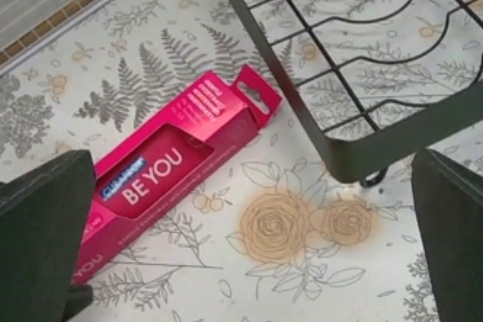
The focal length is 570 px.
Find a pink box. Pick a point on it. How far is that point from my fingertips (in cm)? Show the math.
Where the fingertips would meet: at (249, 164), depth ~ 14.9 cm
Pink box: at (214, 120), depth ~ 33.2 cm
Ahead = object depth - fingertip depth = 33.2 - 14.9 = 18.3 cm
Right of the fingertips ~ -2.2 cm
Down from the fingertips ~ -0.2 cm
Total distance = sqrt(ahead**2 + right**2 + down**2) = sqrt(18.3**2 + (-2.2)**2 + (-0.2)**2) = 18.4 cm
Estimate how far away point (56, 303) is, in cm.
12.2
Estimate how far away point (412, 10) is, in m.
0.38
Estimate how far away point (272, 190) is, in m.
0.34
